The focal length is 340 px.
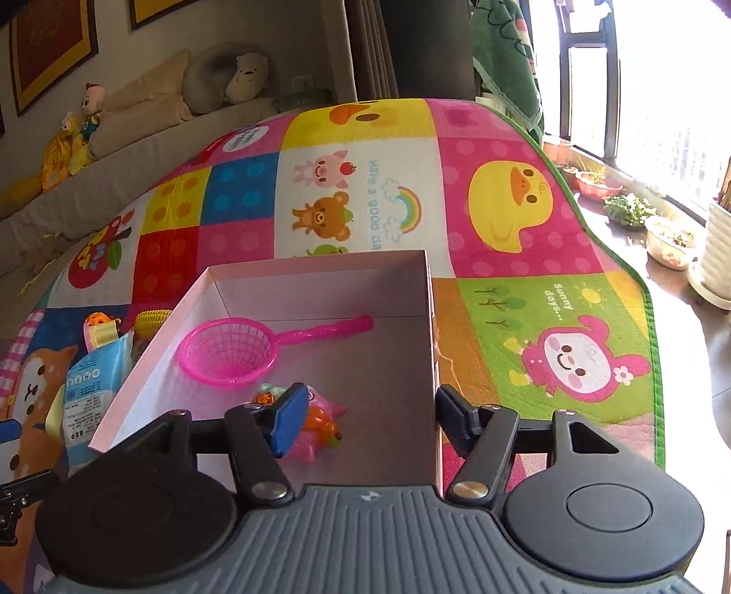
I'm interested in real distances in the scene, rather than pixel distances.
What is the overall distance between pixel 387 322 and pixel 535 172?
294mm

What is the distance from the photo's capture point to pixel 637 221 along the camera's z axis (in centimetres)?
143.8

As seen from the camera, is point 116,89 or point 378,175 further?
point 116,89

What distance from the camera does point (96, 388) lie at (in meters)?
0.204

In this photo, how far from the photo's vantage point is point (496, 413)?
0.290ft

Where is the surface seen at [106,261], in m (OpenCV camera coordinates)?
(-0.373, -0.067, 0.373)

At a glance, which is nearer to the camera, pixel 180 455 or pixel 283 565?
pixel 283 565

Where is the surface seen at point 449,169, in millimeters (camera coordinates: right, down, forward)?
(96, -168, 382)

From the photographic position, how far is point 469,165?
0.381 metres

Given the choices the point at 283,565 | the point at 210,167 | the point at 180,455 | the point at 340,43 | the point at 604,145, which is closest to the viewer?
the point at 283,565

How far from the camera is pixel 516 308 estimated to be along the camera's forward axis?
1.055ft

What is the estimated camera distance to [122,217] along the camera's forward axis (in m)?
0.404

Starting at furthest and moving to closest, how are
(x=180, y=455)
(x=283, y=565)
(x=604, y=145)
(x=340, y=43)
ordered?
(x=604, y=145) → (x=340, y=43) → (x=180, y=455) → (x=283, y=565)

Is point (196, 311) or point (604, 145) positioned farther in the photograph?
point (604, 145)

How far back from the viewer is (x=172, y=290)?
371 mm

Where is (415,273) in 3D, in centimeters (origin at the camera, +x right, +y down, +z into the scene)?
(3.6, -2.8, 26.9)

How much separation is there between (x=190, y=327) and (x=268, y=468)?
198 millimetres

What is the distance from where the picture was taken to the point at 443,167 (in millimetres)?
382

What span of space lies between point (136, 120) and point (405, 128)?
1.091 m

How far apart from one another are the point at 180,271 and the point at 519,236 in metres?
0.420

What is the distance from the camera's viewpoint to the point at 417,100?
44.0 centimetres

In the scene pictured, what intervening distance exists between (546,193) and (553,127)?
2.937 m

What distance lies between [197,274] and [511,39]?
51.13 inches
